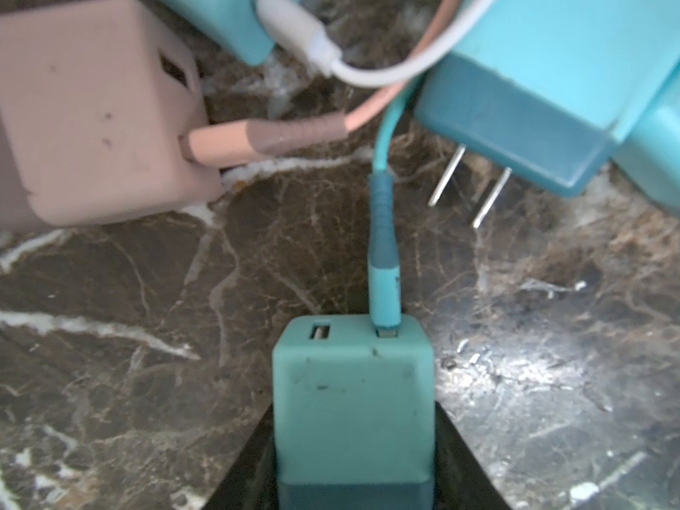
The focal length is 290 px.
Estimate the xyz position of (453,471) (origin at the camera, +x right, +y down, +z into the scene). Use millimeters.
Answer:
(26, 46, 64)

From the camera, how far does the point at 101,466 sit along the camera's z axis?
10.8cm

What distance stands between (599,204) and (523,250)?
0.082 ft

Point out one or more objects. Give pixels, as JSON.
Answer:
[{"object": "teal plug", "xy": [350, 367]}]

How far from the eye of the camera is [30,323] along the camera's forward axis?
101mm

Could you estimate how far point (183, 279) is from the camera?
3.74 inches

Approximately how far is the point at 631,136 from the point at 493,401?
7.9 cm

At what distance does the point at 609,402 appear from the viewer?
0.09 m

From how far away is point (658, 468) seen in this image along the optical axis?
94 mm

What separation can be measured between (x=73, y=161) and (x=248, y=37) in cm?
4.7

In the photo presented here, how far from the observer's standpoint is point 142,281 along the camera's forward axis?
0.10 m

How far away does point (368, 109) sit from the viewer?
2.68 inches

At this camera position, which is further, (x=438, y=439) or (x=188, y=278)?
(x=188, y=278)

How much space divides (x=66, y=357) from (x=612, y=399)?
18.3cm

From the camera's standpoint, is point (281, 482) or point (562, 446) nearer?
point (281, 482)

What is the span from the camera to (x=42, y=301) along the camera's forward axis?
9.9cm

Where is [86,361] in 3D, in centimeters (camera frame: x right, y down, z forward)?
(-8.6, 3.4, 10.2)
